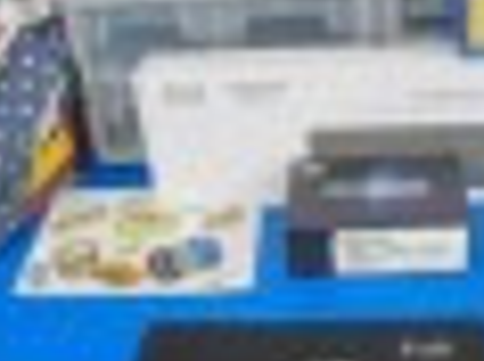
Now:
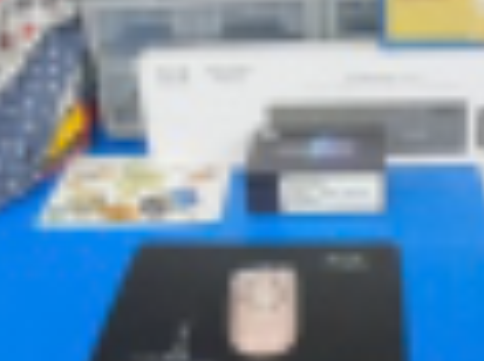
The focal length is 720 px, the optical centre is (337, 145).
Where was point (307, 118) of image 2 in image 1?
[361, 146]
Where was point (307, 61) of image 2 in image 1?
[361, 75]
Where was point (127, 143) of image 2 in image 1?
[125, 173]
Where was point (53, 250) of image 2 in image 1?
[38, 323]
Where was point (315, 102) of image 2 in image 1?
[372, 126]
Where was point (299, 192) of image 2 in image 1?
[359, 251]
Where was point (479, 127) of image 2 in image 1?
out of view
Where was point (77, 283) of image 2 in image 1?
out of view
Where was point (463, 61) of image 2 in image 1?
out of view
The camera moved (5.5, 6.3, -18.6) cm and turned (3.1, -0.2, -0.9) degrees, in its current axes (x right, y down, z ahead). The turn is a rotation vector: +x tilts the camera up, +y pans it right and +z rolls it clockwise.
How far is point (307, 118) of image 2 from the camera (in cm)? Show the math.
Match in image 1: (361, 146)
Lens distortion: small
Corrected for the turn = (361, 146) rotated by (-3.1, 0.2, 0.9) degrees = (363, 185)
Disparity in y = 185 - 118 = 67 px
Pixels from centre = 185 - 145 = 40 px
Depth = (focal length * move down - pixels from centre * move ahead) / disparity = (720 * 6.3 - 40 * (-18.6)) / 67 = (4536 - (-744)) / 67 = 5280 / 67 = 78.8 cm
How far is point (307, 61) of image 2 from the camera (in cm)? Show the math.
Match in image 1: (361, 75)
Lens distortion: small
Corrected for the turn = (361, 75) rotated by (-3.1, 0.2, 0.9) degrees = (364, 115)
Disparity in x = 364 - 307 = 57 px
Pixels from centre = 364 - 337 = 27 px
Depth = (focal length * move right - pixels from centre * move ahead) / disparity = (720 * 5.5 - 27 * (-18.6)) / 57 = (3960 - (-502.2)) / 57 = 4462.2 / 57 = 78.3 cm
